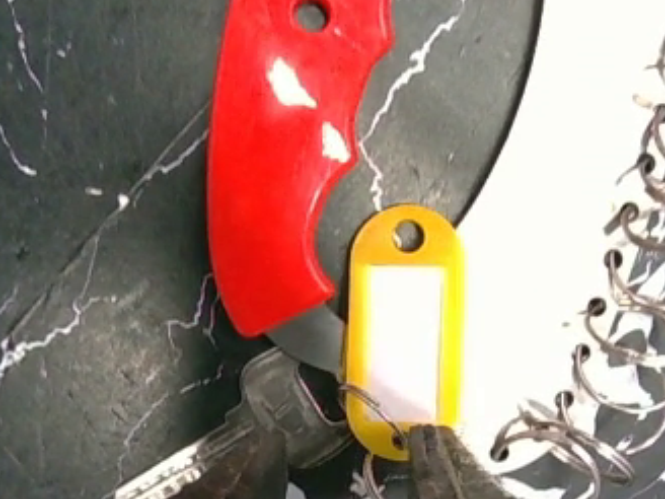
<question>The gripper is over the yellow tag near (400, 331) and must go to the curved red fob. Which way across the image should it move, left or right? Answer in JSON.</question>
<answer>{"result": "left"}</answer>
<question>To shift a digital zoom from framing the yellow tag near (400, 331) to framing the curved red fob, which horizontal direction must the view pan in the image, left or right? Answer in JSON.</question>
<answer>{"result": "left"}</answer>
